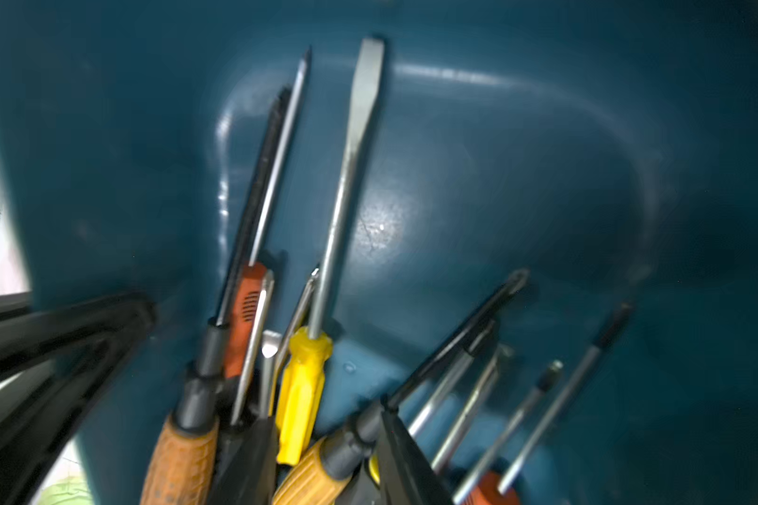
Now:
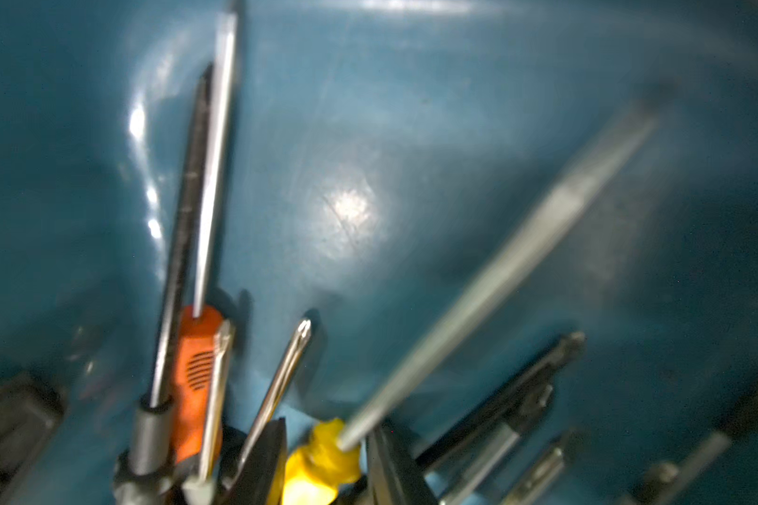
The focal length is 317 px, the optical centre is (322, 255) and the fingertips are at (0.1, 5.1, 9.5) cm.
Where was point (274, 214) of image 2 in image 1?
[310, 197]
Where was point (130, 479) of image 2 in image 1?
[196, 377]
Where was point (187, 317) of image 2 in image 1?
[245, 264]
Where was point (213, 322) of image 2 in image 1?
[261, 271]
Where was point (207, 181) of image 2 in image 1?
[274, 166]
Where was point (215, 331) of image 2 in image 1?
[263, 277]
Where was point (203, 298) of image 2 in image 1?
[257, 253]
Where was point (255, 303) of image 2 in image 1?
[289, 261]
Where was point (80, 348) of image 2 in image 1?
[166, 282]
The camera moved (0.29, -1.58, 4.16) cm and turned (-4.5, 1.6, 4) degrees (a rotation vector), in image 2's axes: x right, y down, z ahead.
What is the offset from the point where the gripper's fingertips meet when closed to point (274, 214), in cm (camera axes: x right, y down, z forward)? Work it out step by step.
Same point in image 1: (310, 197)
Lens distortion: small, but non-square pixels can throw off triangulation
Estimated depth ≈ 8.1 cm
Right of the camera = (x - centre x) × depth / focal length = (274 - 322) × 8.1 / 317 = -1.2 cm
Down from the camera = (y - centre y) × depth / focal length = (214 - 255) × 8.1 / 317 = -1.0 cm
Offset = (right, down, depth) - fingertips = (-1.2, -1.0, 8.1) - (0.1, 5.1, 9.5) = (-1.3, -6.1, -1.4) cm
Is that point where the fingertips would close? no
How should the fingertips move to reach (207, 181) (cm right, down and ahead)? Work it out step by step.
Same point in image 1: (274, 166)
Lens distortion: small
Corrected for the turn = (274, 166) rotated by (4.5, -1.6, -4) degrees = (256, 142)
Disparity in x = 256 - 207 = 49 px
Pixels from centre = 256 - 322 = -66 px
Depth = (focal length × move right - pixels from centre × move ahead) / disparity = (317 × 0.29 - (-66) × 4.16) / 49 = (91.93 - (-274.56)) / 49 = 366.49 / 49 = 7.5 cm
Right of the camera = (x - centre x) × depth / focal length = (207 - 322) × 7.5 / 317 = -2.7 cm
Down from the camera = (y - centre y) × depth / focal length = (181 - 255) × 7.5 / 317 = -1.8 cm
Offset = (right, down, depth) - fingertips = (-2.7, -1.8, 7.5) - (0.1, 5.1, 9.5) = (-2.8, -6.9, -2.0) cm
Is that point where the fingertips would close? no
